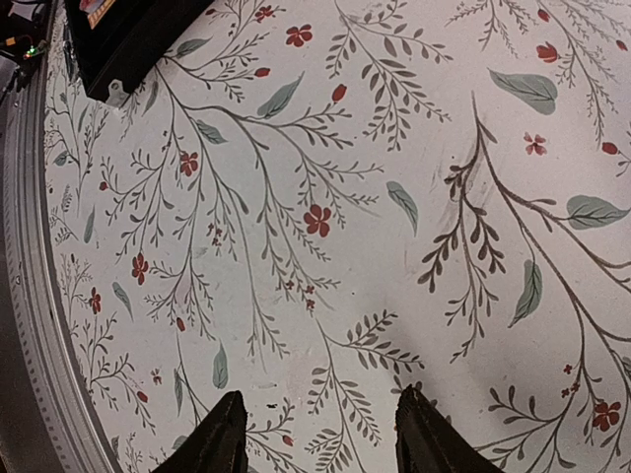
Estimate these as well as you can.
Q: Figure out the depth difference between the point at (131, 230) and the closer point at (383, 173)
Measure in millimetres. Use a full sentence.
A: Measured from the camera, the point at (131, 230) sits behind the point at (383, 173) by 56 millimetres.
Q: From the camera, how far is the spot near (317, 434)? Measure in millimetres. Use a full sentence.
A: Relative to the camera, the spot near (317, 434) sits at a depth of 142 millimetres.
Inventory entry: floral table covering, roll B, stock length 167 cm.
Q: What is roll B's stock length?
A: Roll B's stock length is 167 cm.
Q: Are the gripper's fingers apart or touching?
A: The gripper's two fingers are apart.
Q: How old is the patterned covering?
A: I can't tell the age of the patterned covering from the photo.
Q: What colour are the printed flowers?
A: The printed flowers are red.
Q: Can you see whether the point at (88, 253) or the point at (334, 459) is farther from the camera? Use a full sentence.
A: Between the point at (88, 253) and the point at (334, 459), the one lying at greater depth is the point at (88, 253).
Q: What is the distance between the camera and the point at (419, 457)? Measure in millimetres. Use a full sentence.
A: Looking through the camera, the point at (419, 457) is about 72 millimetres away.
